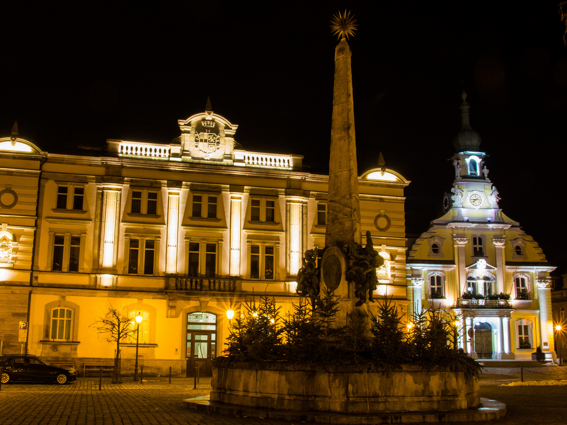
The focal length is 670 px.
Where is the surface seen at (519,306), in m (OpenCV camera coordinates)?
(16.85, 6.72, 48.42)

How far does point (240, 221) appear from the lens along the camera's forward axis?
36536 millimetres

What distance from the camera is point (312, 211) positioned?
38.1 metres

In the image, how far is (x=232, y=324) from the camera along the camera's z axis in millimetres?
16202

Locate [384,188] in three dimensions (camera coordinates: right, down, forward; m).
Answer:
(6.03, -1.43, 40.12)

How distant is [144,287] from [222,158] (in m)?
8.28

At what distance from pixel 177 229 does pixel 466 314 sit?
875 inches

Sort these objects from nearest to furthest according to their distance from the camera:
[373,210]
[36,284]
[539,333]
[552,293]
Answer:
[36,284]
[373,210]
[539,333]
[552,293]

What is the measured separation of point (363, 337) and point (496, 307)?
117 feet

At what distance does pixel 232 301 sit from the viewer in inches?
1376

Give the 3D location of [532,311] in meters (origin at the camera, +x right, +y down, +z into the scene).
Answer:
(17.77, 7.07, 48.27)

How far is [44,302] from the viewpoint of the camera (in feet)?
108

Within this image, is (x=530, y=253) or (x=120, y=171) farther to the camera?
(x=530, y=253)

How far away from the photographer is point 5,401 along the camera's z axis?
56.2ft

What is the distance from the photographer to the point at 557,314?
211 feet

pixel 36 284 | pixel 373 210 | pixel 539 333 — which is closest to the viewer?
pixel 36 284

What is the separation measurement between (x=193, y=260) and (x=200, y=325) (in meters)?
3.49

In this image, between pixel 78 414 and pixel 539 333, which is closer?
pixel 78 414

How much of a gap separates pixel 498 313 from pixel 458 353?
34435 mm

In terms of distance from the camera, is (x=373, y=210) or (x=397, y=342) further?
(x=373, y=210)

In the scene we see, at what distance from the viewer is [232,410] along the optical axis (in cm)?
1340

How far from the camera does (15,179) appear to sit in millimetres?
33601

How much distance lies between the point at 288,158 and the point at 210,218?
5846mm
